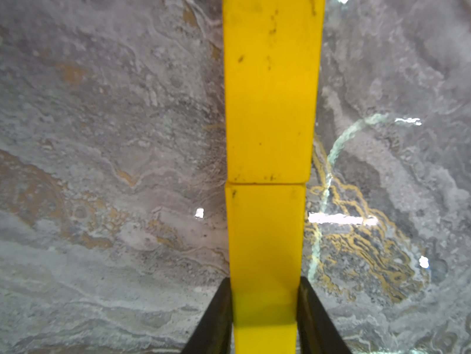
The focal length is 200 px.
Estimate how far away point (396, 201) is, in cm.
9.3
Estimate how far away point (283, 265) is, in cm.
8.0
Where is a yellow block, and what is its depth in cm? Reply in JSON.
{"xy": [272, 30], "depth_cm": 5.7}
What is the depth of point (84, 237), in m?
0.091
